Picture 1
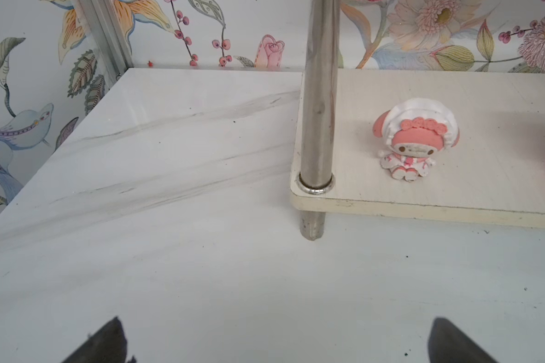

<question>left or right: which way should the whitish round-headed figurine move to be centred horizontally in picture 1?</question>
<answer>left</answer>
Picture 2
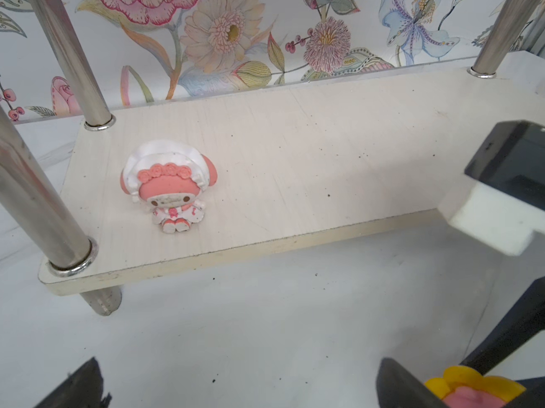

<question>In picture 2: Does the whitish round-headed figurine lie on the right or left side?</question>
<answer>left</answer>
